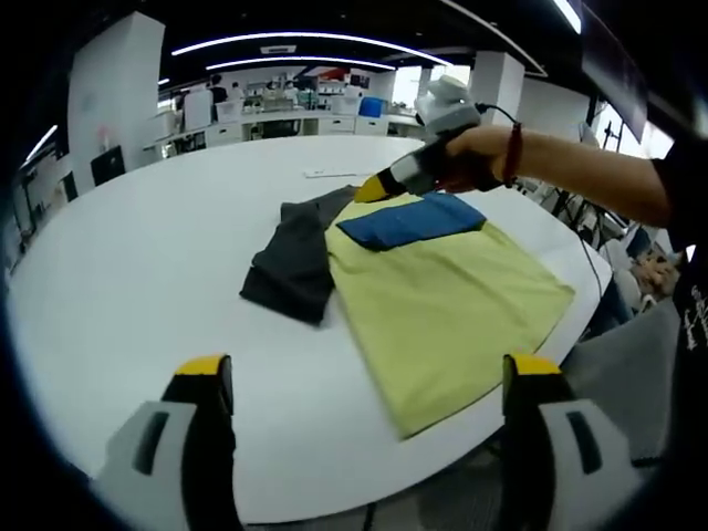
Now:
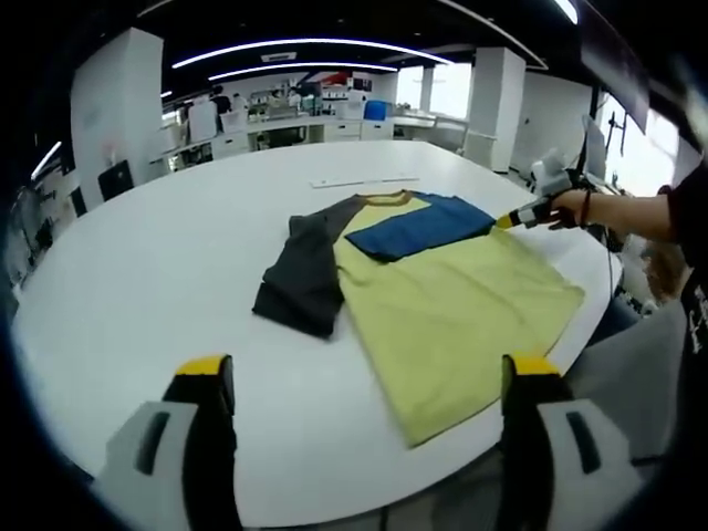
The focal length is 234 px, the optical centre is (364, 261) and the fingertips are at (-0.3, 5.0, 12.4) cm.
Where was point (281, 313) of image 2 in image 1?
[269, 298]
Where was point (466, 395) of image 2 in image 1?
[458, 386]
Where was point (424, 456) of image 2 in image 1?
[417, 448]
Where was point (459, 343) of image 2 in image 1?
[451, 334]
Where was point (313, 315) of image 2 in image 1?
[303, 301]
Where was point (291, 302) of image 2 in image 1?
[281, 287]
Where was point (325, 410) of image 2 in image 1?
[316, 400]
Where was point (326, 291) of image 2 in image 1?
[317, 278]
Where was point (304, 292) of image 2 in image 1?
[294, 277]
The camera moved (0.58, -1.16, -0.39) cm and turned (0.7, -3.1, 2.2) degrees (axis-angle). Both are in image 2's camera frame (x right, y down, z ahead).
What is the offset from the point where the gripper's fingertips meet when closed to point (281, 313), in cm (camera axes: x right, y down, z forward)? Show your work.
In image 1: (269, 298)
Lens distortion: small
With the camera's turn undone = (269, 298) rotated by (-0.7, 3.1, -2.2) degrees = (285, 303)
Shift in y = 303 - 313 = -10 px
Pixels from centre = 303 - 261 = 42 px
Depth = (focal length · move down - pixels from centre · move ahead) / shift = (234 · (-1.16) - 42 · (-0.39)) / (-10) = (-271.44 - (-16.38)) / (-10) = -255.06 / (-10) = 25.5 cm
Right of the camera ≈ -9.7 cm
Down from the camera ≈ 6.1 cm
Offset = (right, down, depth) - fingertips = (-9.7, 6.1, 25.5) - (-0.3, 5.0, 12.4) = (-9.4, 1.1, 13.1) cm
If I closed now, would that point be between the fingertips? no
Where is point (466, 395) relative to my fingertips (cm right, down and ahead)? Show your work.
In image 1: (458, 386)
Lens distortion: too large to triangulate
Depth ≈ 17.9 cm
Right of the camera ≈ 9.6 cm
Down from the camera ≈ 12.7 cm
Offset = (right, down, depth) - fingertips = (9.6, 12.7, 17.9) - (-0.3, 5.0, 12.4) = (9.9, 7.7, 5.5) cm
If I closed now, would that point be between the fingertips? no
